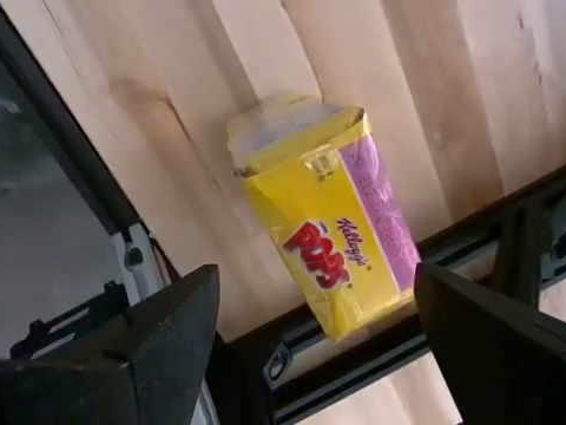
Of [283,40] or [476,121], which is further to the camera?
[476,121]

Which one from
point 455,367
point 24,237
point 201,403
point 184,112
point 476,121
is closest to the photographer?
point 455,367

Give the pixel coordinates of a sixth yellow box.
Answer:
(323, 231)

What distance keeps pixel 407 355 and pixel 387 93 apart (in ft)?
0.590

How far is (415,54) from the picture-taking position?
230mm

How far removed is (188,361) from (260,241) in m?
0.169

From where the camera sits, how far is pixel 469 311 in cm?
7.9

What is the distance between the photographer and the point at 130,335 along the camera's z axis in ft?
0.211

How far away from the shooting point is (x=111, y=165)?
21.8 centimetres

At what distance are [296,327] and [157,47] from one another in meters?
0.188

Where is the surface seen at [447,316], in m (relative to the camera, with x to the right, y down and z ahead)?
(0.038, 0.024, 0.088)

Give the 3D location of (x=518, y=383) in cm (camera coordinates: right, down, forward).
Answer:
(4.1, 3.0, 6.6)

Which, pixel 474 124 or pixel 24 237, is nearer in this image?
pixel 474 124

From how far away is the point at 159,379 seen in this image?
0.222 feet

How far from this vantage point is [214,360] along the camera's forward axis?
249 mm

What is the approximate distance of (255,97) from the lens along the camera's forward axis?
0.721 ft

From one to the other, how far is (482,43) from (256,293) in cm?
21.5

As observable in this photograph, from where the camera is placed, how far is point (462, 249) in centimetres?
25.8
